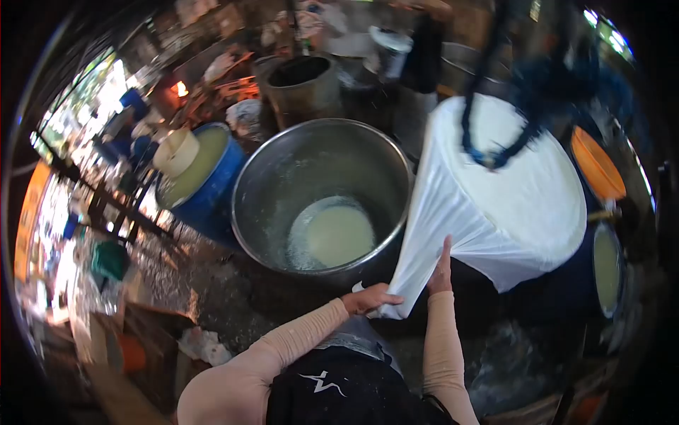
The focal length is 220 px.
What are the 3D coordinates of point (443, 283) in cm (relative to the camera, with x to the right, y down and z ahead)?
(25.8, 16.6, 48.6)

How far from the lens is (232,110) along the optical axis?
1.760 metres

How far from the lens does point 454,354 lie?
0.341 meters

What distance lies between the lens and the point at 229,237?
49.92 inches

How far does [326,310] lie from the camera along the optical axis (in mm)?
462

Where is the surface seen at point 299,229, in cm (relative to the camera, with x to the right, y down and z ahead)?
(-30.6, 9.2, 161.0)

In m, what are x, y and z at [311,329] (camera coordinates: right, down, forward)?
(-0.063, 0.240, 0.422)

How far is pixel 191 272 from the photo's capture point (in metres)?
1.609

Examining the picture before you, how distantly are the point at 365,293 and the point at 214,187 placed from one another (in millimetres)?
826

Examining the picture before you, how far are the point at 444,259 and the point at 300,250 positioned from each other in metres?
1.220

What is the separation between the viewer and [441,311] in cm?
43.1

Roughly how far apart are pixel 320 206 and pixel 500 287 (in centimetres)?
133.3

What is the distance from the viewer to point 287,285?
1384mm

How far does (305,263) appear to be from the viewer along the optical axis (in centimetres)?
149.1

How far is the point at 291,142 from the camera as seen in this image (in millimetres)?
1155

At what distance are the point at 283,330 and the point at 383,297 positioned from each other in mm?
241
